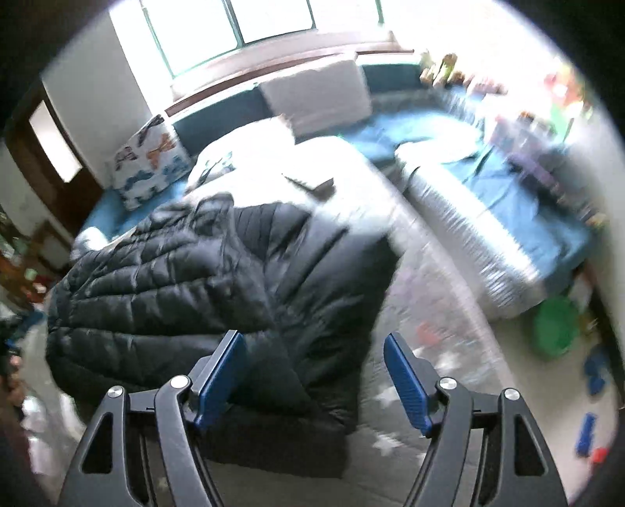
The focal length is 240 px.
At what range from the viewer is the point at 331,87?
1179mm

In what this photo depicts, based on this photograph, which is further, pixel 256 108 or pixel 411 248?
pixel 256 108

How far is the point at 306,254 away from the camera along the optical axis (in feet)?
0.50

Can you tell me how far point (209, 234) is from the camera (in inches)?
7.77

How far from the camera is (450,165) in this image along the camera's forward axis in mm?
783

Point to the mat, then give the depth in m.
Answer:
(422, 312), 0.206 m

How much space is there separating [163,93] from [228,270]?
85.62 inches

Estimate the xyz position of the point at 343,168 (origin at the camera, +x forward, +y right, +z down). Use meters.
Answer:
(0.376, 0.053, -0.168)

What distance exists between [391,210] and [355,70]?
1436 mm

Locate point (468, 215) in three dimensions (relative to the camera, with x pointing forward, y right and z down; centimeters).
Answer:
(58.8, 45.8, -15.7)

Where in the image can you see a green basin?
[554, 323]

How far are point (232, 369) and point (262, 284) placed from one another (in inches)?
2.59

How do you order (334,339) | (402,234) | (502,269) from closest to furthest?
1. (334,339)
2. (402,234)
3. (502,269)

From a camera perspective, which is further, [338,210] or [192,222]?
[338,210]

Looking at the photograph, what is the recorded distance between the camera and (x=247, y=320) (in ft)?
0.45

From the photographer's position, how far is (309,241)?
0.537ft

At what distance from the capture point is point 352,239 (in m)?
0.15

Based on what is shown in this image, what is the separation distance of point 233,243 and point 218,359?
0.11 meters

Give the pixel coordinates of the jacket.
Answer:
(175, 273)

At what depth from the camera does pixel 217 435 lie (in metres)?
0.11
